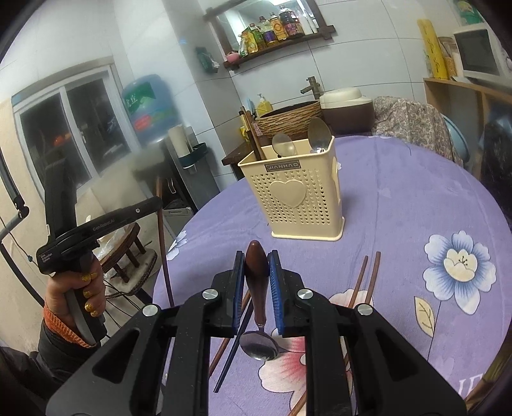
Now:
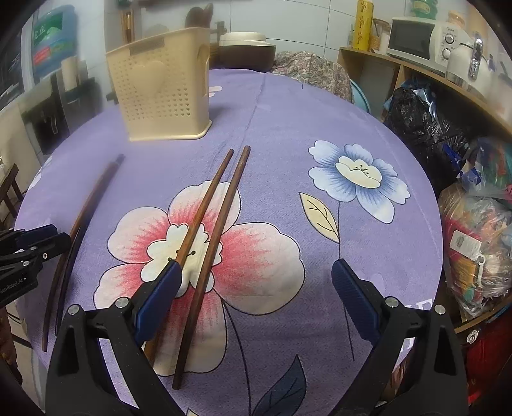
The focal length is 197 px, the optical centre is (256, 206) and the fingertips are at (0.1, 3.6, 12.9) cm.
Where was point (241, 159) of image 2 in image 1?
[375, 267]
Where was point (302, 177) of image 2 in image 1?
[418, 280]
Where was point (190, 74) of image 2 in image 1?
[327, 191]
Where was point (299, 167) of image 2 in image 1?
[416, 269]
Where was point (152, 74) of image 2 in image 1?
[292, 190]
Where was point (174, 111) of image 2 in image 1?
[315, 219]
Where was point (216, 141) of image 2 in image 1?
[352, 244]
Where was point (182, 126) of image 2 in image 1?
[323, 230]
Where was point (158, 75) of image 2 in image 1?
[299, 191]
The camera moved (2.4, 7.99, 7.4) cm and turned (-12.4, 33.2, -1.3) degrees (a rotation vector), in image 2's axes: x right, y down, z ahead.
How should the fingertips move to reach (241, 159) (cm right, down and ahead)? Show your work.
Same point in image 1: (375, 267)
Lens distortion: too large to triangulate
Depth by eye ≈ 21.8 cm
Right of the camera = (x - centre x) × depth / focal length = (241 - 256) × 21.8 / 197 = -1.7 cm
Down from the camera = (y - centre y) × depth / focal length = (159 - 206) × 21.8 / 197 = -5.2 cm
From the fingertips = (right, down, depth) - fingertips = (-1.7, -5.2, 21.8) - (0.1, 3.6, 12.9) = (-1.8, -8.8, 8.9) cm
Between the fingers? no
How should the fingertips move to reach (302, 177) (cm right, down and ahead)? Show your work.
Same point in image 1: (418, 280)
Lens distortion: too large to triangulate
Depth by eye ≈ 20.5 cm
Right of the camera = (x - centre x) × depth / focal length = (302 - 256) × 20.5 / 197 = 4.8 cm
Down from the camera = (y - centre y) × depth / focal length = (177 - 206) × 20.5 / 197 = -3.0 cm
From the fingertips = (right, down, depth) - fingertips = (4.8, -3.0, 20.5) - (0.1, 3.6, 12.9) = (4.7, -6.6, 7.6) cm
Between the fingers? no
